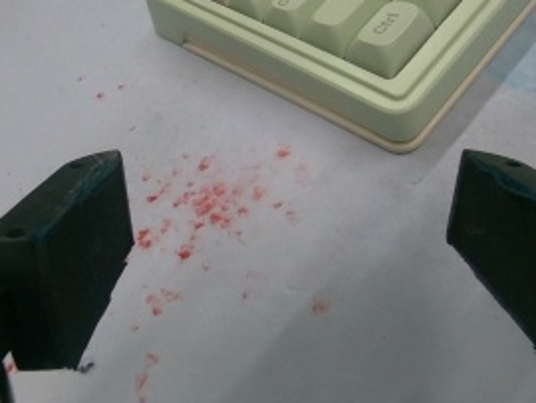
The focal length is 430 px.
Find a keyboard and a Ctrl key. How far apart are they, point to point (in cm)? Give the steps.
Keyboard: pixel (368, 40), depth ≈ 12.8 cm
Ctrl key: pixel (398, 30), depth ≈ 12.7 cm
Gap across the image ≈ 0.9 cm
Depth gap = 12.8 - 12.7 = 0.1 cm
Total distance = √(gap across the image² + depth gap²) = √(0.9² + 0.1²) = 0.9 cm
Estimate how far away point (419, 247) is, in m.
0.125
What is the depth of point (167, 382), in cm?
13.2
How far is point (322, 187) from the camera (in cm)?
14.5
